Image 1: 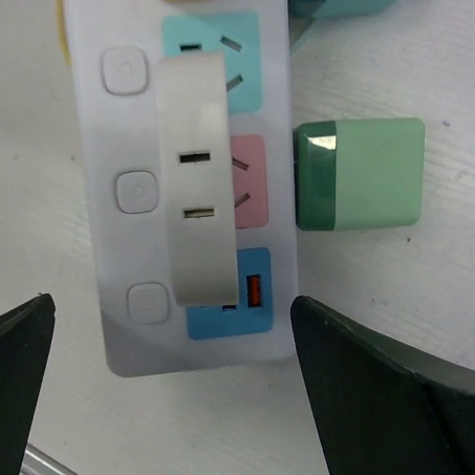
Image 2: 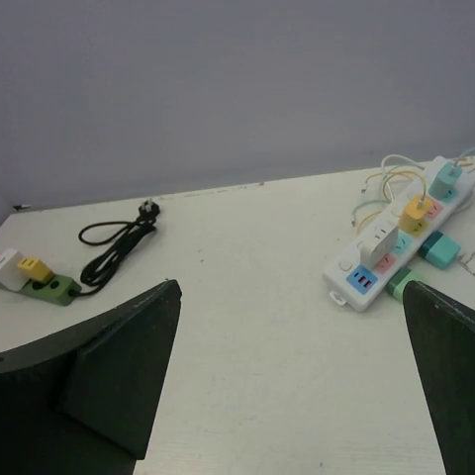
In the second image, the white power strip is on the right.
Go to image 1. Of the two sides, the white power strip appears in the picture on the left.
